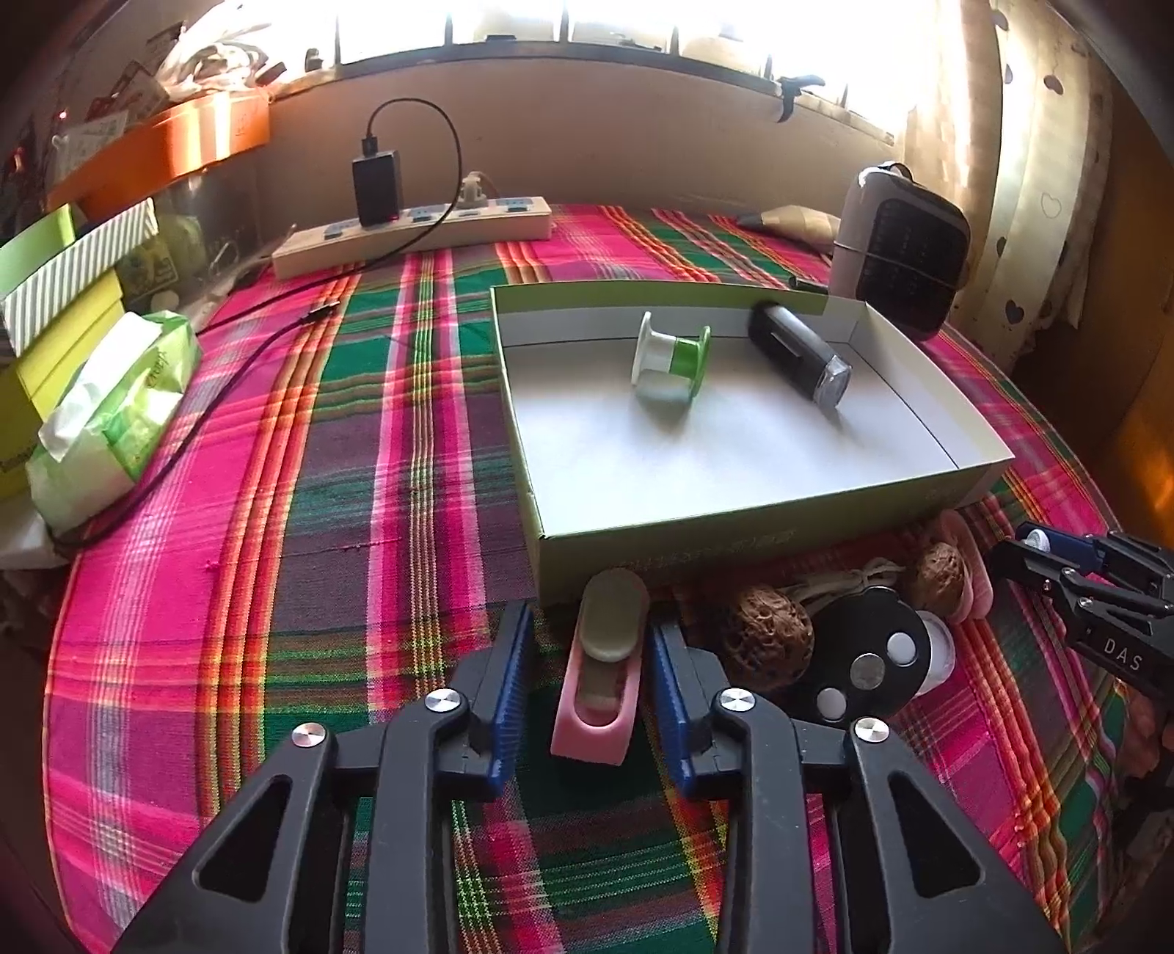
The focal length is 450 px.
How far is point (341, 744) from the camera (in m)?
0.07
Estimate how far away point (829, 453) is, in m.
0.19
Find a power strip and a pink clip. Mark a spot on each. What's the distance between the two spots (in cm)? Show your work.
Power strip: at (507, 220), depth ≈ 32.5 cm
Pink clip: at (601, 687), depth ≈ 9.9 cm
Gap across the image ≈ 28.7 cm
Depth gap = 32.5 − 9.9 = 22.6 cm
Distance = √(gap across the image² + depth gap²) = √(28.7² + 22.6²) = 36.5 cm
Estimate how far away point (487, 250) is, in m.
0.32
